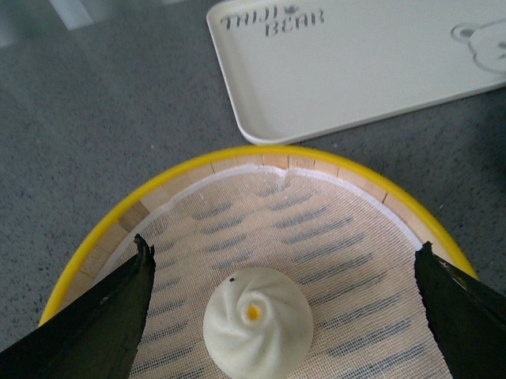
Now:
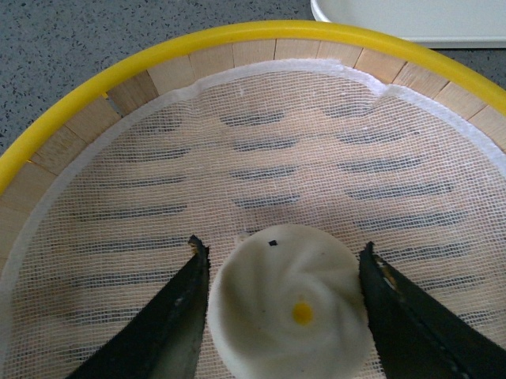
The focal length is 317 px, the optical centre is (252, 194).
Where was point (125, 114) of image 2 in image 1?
[131, 229]
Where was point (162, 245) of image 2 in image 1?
[169, 308]
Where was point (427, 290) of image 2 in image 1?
[350, 290]
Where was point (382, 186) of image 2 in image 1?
[305, 231]
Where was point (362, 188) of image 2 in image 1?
[292, 235]
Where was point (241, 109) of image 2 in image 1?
[204, 207]
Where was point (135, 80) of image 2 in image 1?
[134, 207]
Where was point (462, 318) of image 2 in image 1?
[379, 302]
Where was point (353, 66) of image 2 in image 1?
[263, 164]
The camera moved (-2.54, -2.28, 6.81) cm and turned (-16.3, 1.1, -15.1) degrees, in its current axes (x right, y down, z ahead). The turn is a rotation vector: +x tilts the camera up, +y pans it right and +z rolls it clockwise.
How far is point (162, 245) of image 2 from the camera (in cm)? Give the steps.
Match in image 1: (169, 308)
Lens distortion: small
Without the rotation = (169, 308) rotated by (16.3, -1.1, 15.1) degrees = (152, 190)
Parallax in y = 190 - 245 = -55 px
Pixels from centre = 190 - 194 = -4 px
Depth = (focal length * move down - pixels from centre * move ahead) / parallax = (317 * (-2.28) - (-4) * 6.81) / (-55) = (-722.76 - (-27.24)) / (-55) = -695.52 / (-55) = 12.6 cm
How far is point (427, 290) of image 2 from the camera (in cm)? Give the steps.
Match in image 1: (350, 290)
Lens distortion: small
Without the rotation = (350, 290) rotated by (16.3, -1.1, 15.1) degrees = (323, 218)
Parallax in x = 323 - 427 = -104 px
Pixels from centre = 323 - 252 = 71 px
Depth = (focal length * move right - pixels from centre * move ahead) / parallax = (317 * (-2.54) - 71 * 6.81) / (-104) = (-805.18 - 483.51) / (-104) = -1288.69 / (-104) = 12.4 cm
